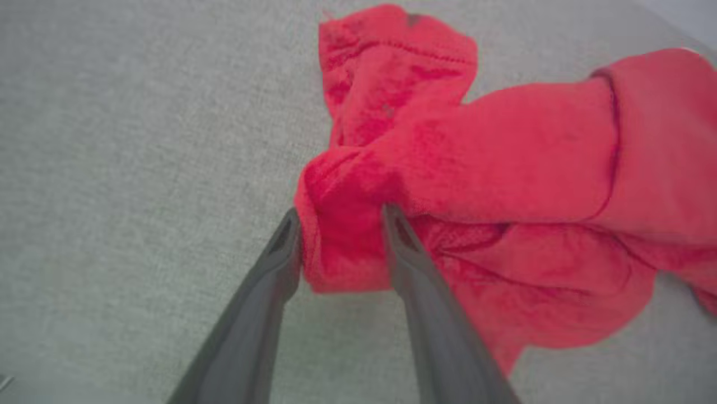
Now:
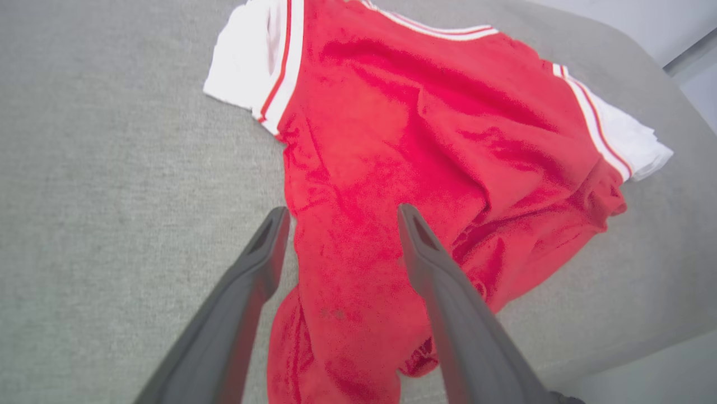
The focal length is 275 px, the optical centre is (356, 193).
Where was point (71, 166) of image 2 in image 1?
[282, 82]
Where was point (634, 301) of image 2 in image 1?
out of view
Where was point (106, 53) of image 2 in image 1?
out of view
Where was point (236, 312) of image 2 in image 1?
on the gripper
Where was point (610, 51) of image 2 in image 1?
out of view
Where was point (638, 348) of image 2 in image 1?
out of view
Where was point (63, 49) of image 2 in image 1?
out of view
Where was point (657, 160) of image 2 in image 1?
out of view
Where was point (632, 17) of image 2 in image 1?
out of view
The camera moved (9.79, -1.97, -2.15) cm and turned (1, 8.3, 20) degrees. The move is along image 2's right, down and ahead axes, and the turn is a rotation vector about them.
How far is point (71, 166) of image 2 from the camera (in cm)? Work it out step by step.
In image 1: (282, 82)
Lens distortion: too large to triangulate
Estimated depth ≈ 16.1 cm
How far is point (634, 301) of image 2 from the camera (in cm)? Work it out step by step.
In image 1: out of view, so can't triangulate
Estimated depth ≈ 22.2 cm
